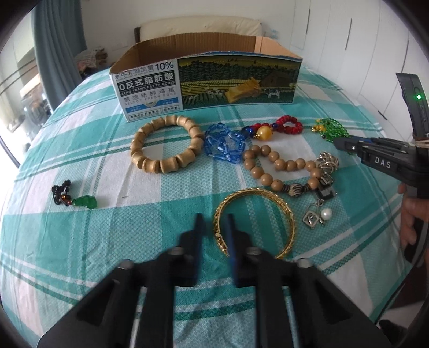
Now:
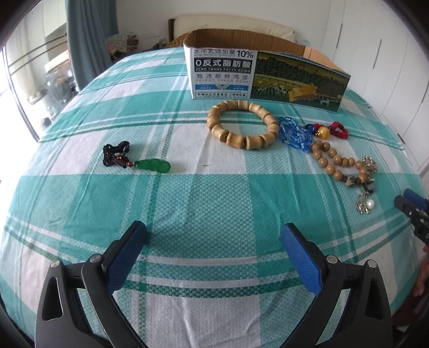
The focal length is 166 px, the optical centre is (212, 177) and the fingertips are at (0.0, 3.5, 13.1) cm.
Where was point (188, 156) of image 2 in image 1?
[112, 189]
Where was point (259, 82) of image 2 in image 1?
[188, 90]
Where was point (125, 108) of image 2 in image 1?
[73, 142]
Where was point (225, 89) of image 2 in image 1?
[155, 106]
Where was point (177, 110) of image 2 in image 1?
[112, 138]
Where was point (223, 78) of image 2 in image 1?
[149, 96]
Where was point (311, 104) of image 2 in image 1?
[257, 100]
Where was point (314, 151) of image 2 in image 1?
[245, 160]
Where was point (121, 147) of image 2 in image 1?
[64, 187]
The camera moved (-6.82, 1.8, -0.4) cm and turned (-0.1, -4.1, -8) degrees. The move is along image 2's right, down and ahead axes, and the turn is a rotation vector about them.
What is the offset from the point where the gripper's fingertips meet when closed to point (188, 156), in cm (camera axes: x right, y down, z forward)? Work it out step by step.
In image 1: (112, 189)
Lens distortion: too large to triangulate
Depth by eye: about 15.5 cm
Right of the camera = (x - centre x) * depth / focal length = (188 - 212) * 15.5 / 166 = -2.2 cm
Down from the camera = (y - centre y) * depth / focal length = (156 - 177) * 15.5 / 166 = -2.0 cm
Offset = (right, down, depth) - fingertips = (-2.2, -2.0, 15.5) - (0.0, 3.5, 13.1) = (-2.2, -5.5, 2.4) cm
Would closing now pinch that exact spot? no
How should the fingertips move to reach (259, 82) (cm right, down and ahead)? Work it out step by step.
In image 1: (188, 90)
Lens distortion: too large to triangulate
Depth by eye: about 20.1 cm
Right of the camera: about 6.7 cm
Down from the camera: about -13.5 cm
Offset = (right, down, depth) - fingertips = (6.7, -13.5, 20.1) - (0.0, 3.5, 13.1) = (6.7, -17.0, 7.0) cm
Would closing now pinch that exact spot? no
